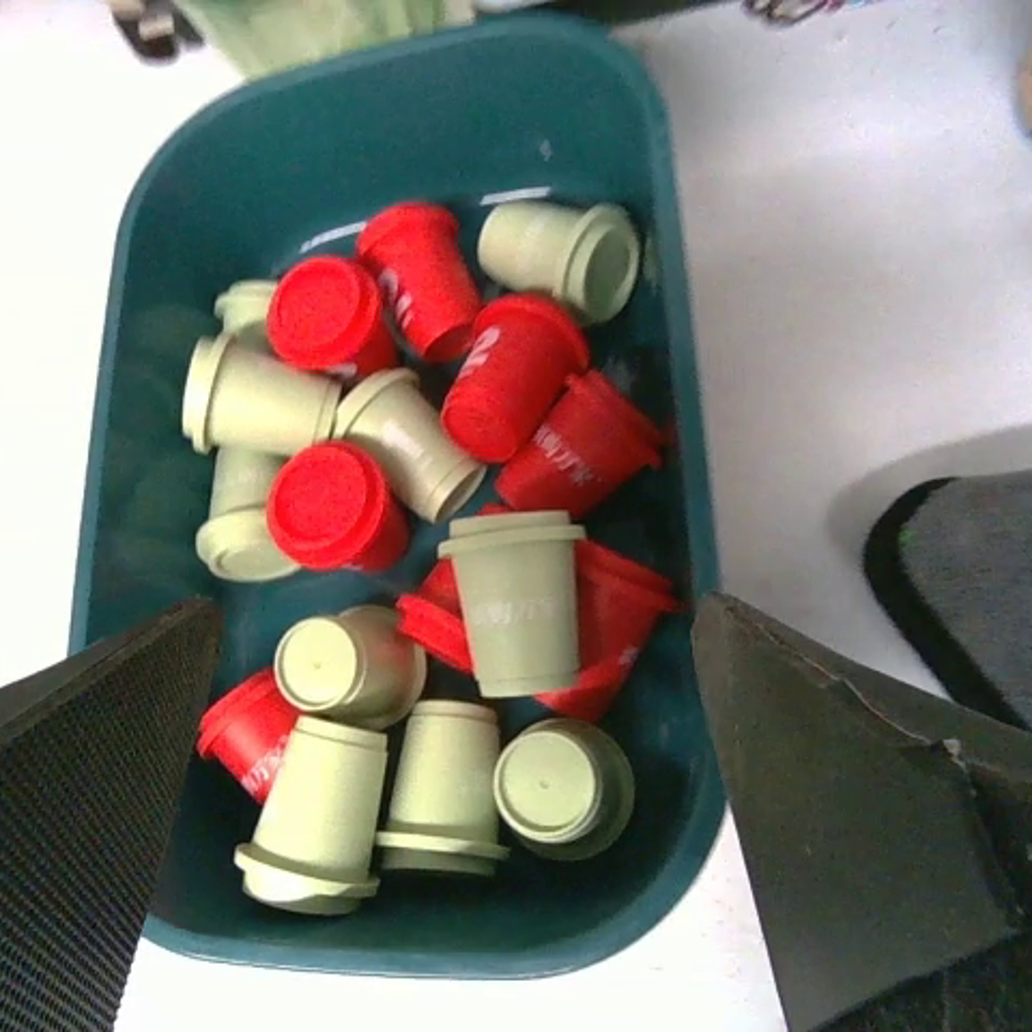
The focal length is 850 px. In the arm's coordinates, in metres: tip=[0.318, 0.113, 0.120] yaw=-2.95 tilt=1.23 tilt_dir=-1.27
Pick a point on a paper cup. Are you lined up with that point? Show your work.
Paper cup: at (441, 815)
Going straight down, the gripper lands at: (507, 672)
Offset right in the picture ≈ -0.024 m
Offset up in the picture ≈ -0.032 m
Picture right, in the arm's axes = (cos(yaw), sin(yaw)) = (cos(-2.95), sin(-2.95)) = (-0.982, -0.190)
Picture up, in the arm's axes = (-sin(yaw), cos(yaw)) = (0.190, -0.982)
Move = offset right × picture right + offset up × picture up = -0.024 × (-0.982, -0.190) + (-0.032) × (0.190, -0.982) = (0.017, 0.036) m
Target = tip + move = (0.318, 0.113) + (0.017, 0.036) = (0.335, 0.149) m
Distance to move = √(0.017² + 0.036²) = 0.040 m
Lined up (within 0.02 m)? 0.040 ≥ 0.02, so no
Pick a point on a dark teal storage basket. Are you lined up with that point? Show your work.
Dark teal storage basket: at (471, 117)
Going straight down, the gripper lands at: (507, 672)
Offset right in the picture ≈ -0.007 m
Offset up in the picture ≈ 0.173 m
Picture right, in the arm's axes = (cos(yaw), sin(yaw)) = (cos(-2.95), sin(-2.95)) = (-0.982, -0.190)
Picture up, in the arm's axes = (-sin(yaw), cos(yaw)) = (0.190, -0.982)
Move = offset right × picture right + offset up × picture up = -0.007 × (-0.982, -0.190) + 0.173 × (0.190, -0.982) = (0.040, -0.169) m
Target = tip + move = (0.318, 0.113) + (0.040, -0.169) = (0.358, -0.056) m
Distance to move = √(0.040² + (-0.169)²) = 0.174 m
Lined up (within 0.02 m)? 0.174 ≥ 0.02, so no
